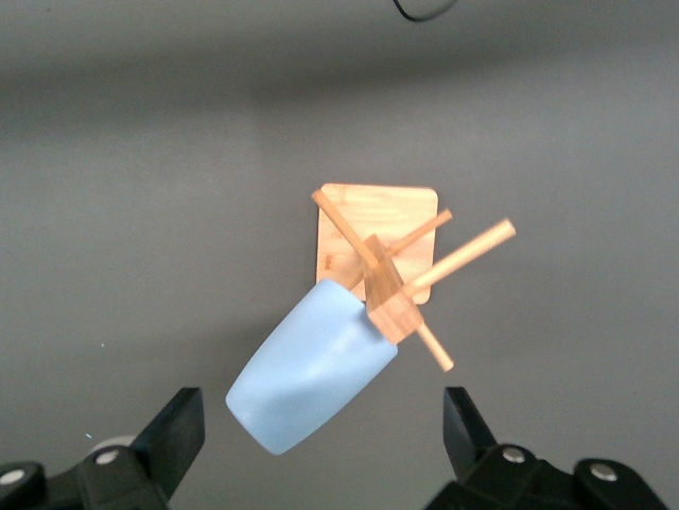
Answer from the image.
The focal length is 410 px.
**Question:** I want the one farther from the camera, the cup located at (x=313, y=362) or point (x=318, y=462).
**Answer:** point (x=318, y=462)

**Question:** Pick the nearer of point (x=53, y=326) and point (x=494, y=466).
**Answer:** point (x=494, y=466)

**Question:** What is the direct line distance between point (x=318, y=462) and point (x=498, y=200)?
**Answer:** roughly 47.2 cm

